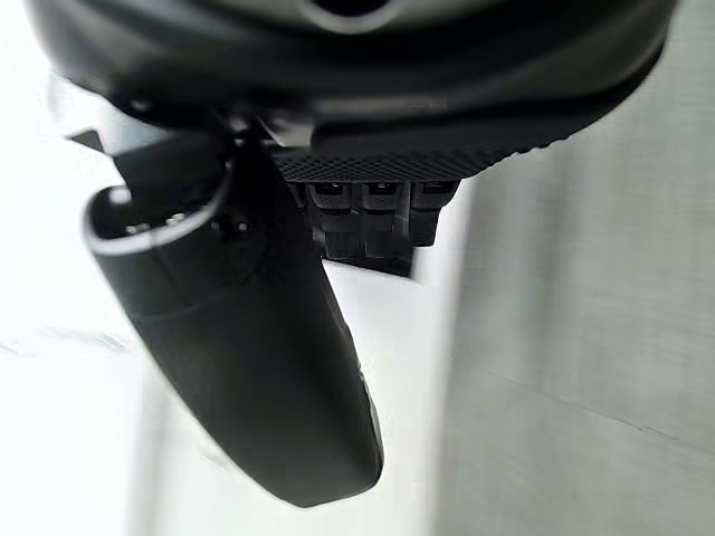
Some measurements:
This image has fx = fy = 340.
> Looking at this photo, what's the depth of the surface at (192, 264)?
Depth: 4.9 centimetres.
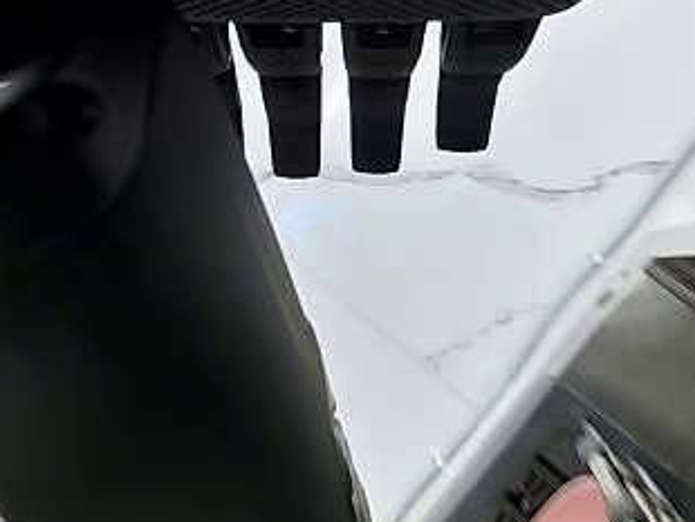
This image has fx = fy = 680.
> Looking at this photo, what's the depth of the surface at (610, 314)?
Depth: 39.0 centimetres.
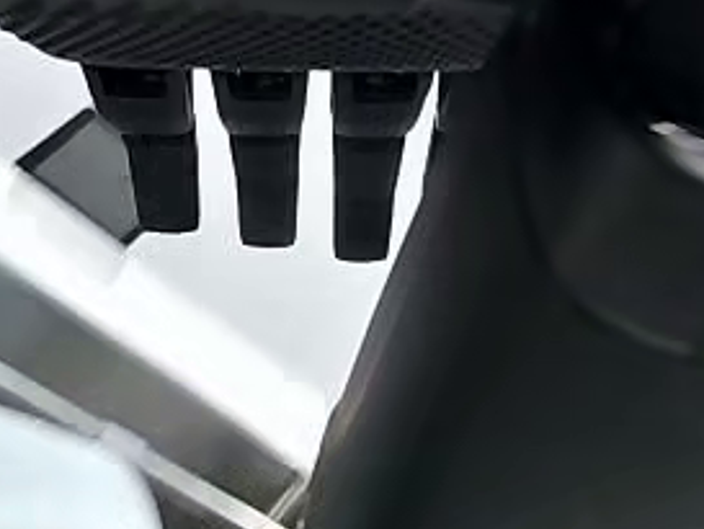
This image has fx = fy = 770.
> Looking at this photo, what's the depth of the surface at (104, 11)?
Depth: 6.3 centimetres.
